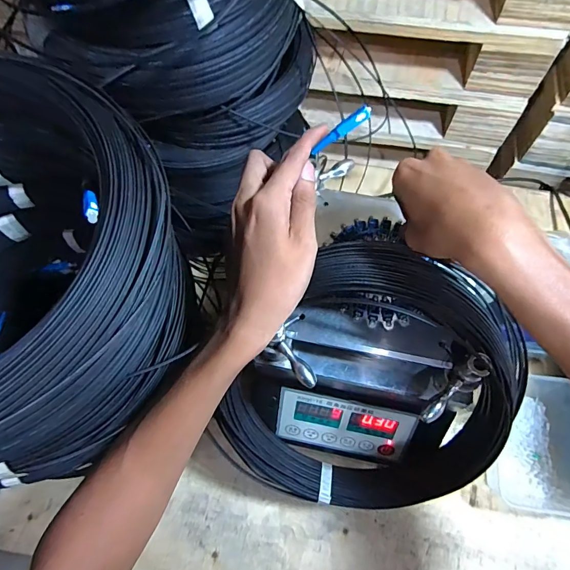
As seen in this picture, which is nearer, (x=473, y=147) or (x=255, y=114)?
(x=255, y=114)

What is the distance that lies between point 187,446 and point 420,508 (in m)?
0.389

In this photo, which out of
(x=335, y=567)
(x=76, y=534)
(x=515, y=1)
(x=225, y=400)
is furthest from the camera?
(x=515, y=1)

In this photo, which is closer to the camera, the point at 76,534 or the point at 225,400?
the point at 76,534

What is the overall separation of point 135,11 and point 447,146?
0.674 metres

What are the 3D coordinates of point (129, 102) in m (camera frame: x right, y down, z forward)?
(-0.167, -0.196, 0.439)

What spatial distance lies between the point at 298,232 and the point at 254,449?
0.258 meters

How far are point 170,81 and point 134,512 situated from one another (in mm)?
427

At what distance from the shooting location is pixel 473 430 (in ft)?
1.246

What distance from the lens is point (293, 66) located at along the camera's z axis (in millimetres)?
530

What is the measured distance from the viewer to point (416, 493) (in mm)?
401

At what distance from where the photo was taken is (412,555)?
0.501 m

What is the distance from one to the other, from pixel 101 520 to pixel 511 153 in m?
0.950

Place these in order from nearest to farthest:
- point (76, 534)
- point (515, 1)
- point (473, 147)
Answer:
point (76, 534)
point (515, 1)
point (473, 147)

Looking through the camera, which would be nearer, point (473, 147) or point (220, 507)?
point (220, 507)

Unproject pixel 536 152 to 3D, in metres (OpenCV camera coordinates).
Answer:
(0.510, -0.265, 0.796)

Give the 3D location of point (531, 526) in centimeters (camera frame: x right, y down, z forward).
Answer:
(33.9, 33.3, 51.0)

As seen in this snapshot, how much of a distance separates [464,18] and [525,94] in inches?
7.42

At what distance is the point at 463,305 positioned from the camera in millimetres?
327

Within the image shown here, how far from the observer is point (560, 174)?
0.835m

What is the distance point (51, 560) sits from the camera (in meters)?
0.277

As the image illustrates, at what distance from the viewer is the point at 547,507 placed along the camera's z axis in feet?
1.690

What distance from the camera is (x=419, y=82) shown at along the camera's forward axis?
2.505 ft
